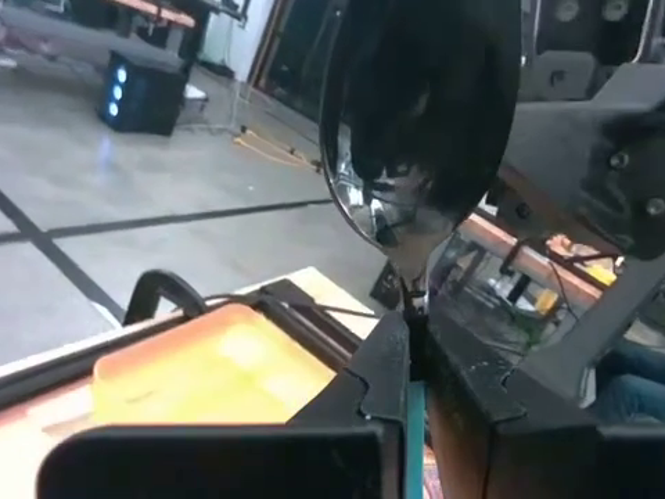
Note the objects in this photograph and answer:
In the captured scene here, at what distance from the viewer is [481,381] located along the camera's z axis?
6.8cm

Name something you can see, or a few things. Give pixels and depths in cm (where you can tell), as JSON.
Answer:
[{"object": "dark shiny bowl", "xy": [414, 125], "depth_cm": 9.5}, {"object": "teal handle", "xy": [413, 424]}]

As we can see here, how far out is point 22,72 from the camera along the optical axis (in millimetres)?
3520

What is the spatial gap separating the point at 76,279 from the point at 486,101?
206.0 cm

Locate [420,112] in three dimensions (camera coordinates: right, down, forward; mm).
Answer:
(19, -29, 94)

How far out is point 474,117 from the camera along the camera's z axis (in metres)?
0.093

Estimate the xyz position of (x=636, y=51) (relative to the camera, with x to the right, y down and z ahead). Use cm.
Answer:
(11.4, -7.4, 15.7)

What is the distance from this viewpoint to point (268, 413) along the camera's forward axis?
48.8cm

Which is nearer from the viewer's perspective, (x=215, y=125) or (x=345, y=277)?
(x=345, y=277)

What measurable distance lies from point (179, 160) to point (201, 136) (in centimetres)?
73.9

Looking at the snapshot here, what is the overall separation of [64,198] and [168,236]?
51.2 centimetres

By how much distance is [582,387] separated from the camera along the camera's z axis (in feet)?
1.459

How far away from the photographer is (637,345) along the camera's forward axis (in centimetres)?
148.7

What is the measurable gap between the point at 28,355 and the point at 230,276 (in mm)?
948

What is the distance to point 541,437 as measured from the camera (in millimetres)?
43

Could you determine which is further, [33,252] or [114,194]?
[114,194]

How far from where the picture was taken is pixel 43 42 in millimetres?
3305

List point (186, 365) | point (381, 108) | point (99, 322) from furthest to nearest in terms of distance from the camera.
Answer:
point (99, 322), point (186, 365), point (381, 108)
